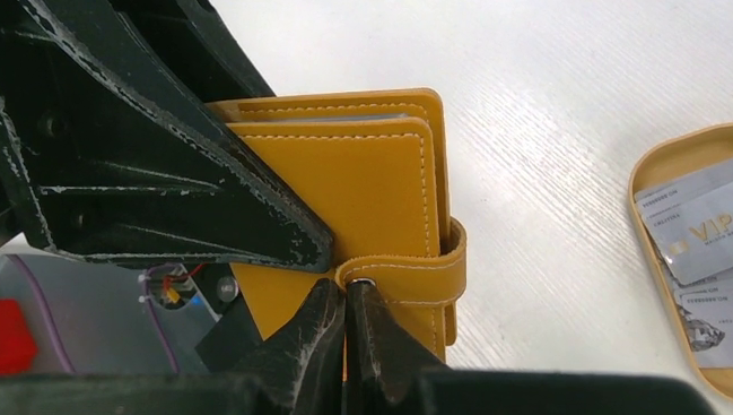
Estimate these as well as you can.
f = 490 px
Length of the straight line joining point (290, 225) and the credit cards at (726, 223)?
[A] 3.4 centimeters
[B] 35.5 centimeters
[C] 7.4 centimeters
[D] 16.2 centimeters
=> B
Is the oval tan-rimmed tray at (659, 166) more than 52 centimeters from where the picture was taken?
[A] No
[B] Yes
=> A
The credit cards at (726, 223) and point (263, 221): which one is nearer to the camera?
[A] point (263, 221)
[B] the credit cards at (726, 223)
=> A
The card holder at (354, 183) — depth?
[A] 18.3 centimeters
[B] 8.9 centimeters
[C] 12.7 centimeters
[D] 6.2 centimeters
=> C
Report the point-to-point distance between point (443, 301) and the oval tan-rimmed tray at (659, 166).
[A] 32.2 centimeters
[B] 69.0 centimeters
=> A
